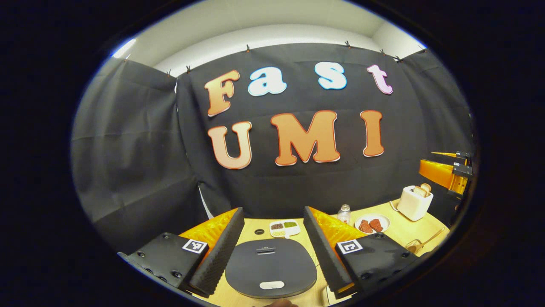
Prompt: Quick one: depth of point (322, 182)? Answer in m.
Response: Around 0.712 metres.

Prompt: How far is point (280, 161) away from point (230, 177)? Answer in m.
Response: Around 0.357 metres.

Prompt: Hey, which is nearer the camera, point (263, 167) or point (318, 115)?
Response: Point (318, 115) is the nearer one.

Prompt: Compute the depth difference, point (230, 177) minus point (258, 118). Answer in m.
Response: Just about 0.112 metres.

